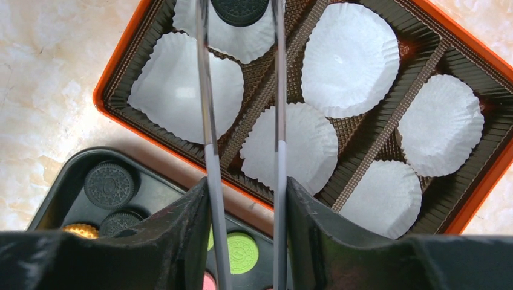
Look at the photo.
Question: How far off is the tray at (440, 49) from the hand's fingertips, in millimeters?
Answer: approx. 199 millimeters

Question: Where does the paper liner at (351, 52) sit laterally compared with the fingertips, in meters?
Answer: right: 0.094 meters

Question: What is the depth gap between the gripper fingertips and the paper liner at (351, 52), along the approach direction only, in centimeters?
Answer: approx. 14.4 centimeters

